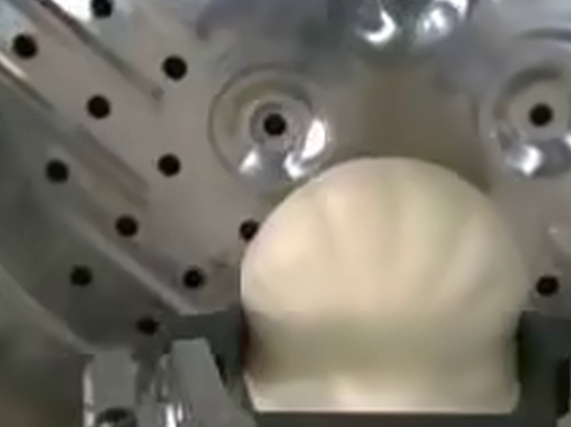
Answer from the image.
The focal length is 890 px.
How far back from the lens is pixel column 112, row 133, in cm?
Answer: about 24.4 cm
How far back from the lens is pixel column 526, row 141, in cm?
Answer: about 23.4 cm
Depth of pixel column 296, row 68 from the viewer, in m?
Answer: about 0.231 m
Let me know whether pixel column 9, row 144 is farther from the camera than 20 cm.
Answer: yes
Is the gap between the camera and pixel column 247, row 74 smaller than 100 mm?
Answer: no
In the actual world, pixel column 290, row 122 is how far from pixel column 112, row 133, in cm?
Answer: about 4.9 cm
